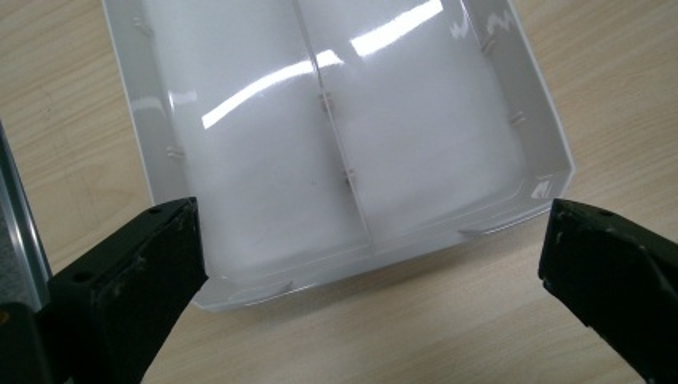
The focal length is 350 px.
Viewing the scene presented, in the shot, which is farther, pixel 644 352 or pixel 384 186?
pixel 384 186

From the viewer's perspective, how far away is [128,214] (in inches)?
7.23

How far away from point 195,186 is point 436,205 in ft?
0.399

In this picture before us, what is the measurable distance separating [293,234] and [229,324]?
55 mm

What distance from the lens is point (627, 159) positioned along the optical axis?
0.157 metres

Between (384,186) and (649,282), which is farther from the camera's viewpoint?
(384,186)

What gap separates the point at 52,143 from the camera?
7.57 inches

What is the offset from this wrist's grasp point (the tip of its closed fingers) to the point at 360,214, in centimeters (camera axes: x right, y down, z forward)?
(0.1, 0.3, 5.5)

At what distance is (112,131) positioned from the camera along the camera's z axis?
18.8cm

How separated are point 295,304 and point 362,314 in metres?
0.033

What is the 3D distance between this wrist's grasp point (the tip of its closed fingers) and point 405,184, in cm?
6.0

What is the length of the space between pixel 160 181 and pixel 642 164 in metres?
0.233

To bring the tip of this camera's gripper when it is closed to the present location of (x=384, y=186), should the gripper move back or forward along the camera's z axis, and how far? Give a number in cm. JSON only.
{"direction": "forward", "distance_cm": 5.5}

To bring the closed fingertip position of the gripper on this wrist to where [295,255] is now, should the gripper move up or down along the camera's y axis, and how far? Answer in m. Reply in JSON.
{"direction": "down", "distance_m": 0.024}

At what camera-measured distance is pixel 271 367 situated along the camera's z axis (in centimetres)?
16.9

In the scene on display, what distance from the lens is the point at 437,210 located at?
16.5 cm

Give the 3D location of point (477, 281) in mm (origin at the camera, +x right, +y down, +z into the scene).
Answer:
(64, 41, 161)

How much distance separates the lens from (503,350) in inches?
6.19

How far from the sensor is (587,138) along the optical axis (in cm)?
16.0

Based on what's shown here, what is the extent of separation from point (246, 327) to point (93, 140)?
132 mm

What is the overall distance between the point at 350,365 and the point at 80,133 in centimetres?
19.0

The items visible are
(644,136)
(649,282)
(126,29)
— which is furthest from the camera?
(126,29)

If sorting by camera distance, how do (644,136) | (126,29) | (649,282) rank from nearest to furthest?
1. (649,282)
2. (644,136)
3. (126,29)

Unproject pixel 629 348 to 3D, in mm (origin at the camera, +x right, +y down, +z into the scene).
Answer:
(58, 31, 69)

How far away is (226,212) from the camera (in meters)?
0.177

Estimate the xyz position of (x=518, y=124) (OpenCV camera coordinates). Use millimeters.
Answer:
(85, -32, 164)

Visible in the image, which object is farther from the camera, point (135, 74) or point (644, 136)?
point (135, 74)
